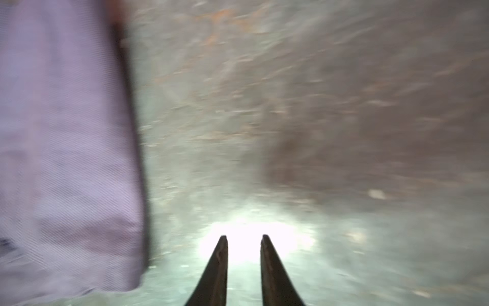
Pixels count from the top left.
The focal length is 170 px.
side offset from the jaws to the cloth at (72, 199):
16.6 centimeters to the left
jaw tips to the cloth forward along the gripper's pointing direction:
7.1 centimeters
